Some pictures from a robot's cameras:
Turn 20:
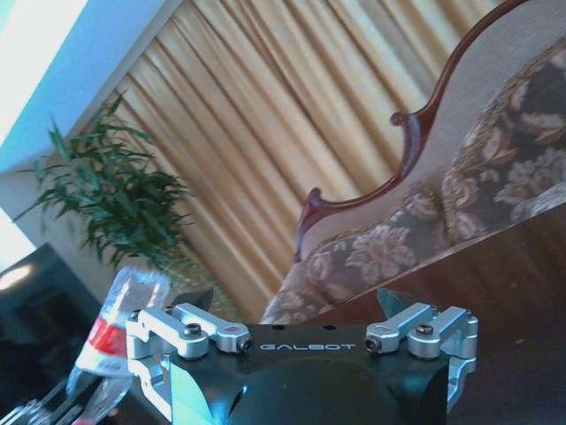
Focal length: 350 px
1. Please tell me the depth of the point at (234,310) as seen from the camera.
about 7.5 feet
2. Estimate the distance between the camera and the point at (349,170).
about 7.6 feet
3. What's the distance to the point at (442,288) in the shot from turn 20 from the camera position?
about 1.7 feet
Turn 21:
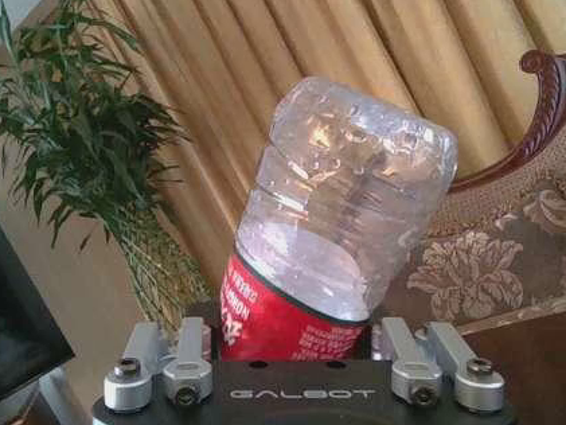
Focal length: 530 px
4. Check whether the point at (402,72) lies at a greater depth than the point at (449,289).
yes
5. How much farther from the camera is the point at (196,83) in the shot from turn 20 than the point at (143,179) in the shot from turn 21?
1.1 feet
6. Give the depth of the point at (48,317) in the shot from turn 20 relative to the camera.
about 7.0 feet
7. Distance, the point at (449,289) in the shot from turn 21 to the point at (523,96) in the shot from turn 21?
about 3.1 feet
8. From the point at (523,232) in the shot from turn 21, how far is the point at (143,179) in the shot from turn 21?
about 4.5 feet
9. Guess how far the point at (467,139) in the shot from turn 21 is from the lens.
about 7.0 feet
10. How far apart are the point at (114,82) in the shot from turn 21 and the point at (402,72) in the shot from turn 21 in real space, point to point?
about 4.1 feet
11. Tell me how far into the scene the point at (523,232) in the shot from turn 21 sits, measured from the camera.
about 4.6 feet
